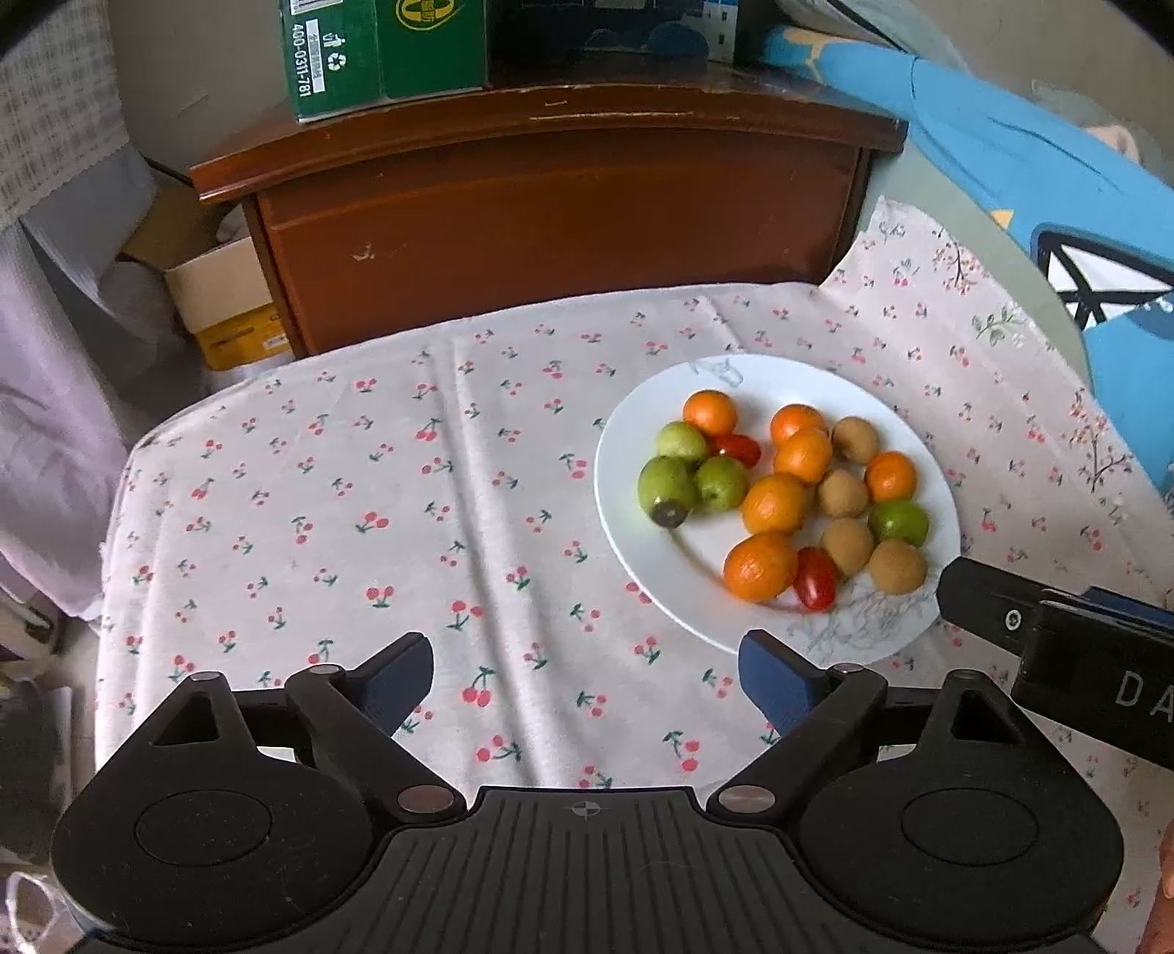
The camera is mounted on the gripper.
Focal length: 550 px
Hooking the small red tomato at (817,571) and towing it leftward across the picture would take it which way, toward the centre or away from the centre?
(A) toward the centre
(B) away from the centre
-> A
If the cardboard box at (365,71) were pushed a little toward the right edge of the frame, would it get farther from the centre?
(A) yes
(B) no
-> B
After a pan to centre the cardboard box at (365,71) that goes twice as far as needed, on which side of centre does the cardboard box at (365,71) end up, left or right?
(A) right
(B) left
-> A
